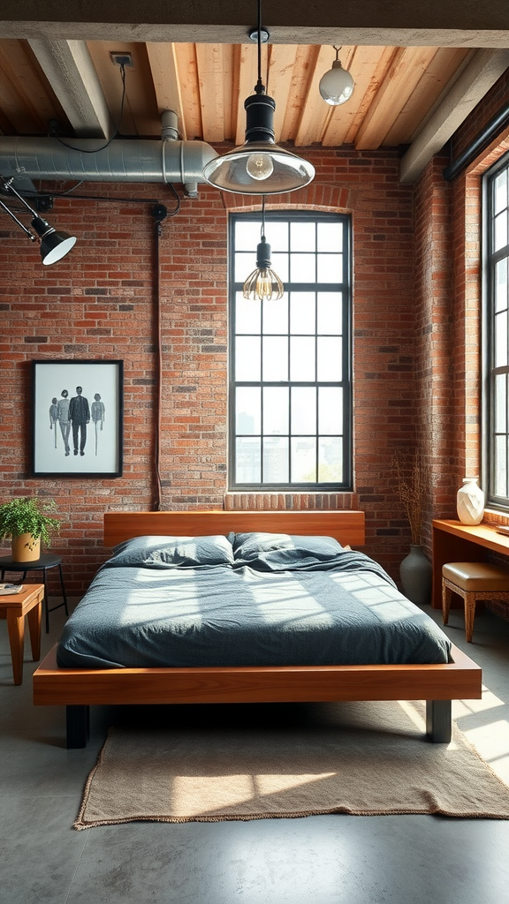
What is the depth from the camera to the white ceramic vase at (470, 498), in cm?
509.0
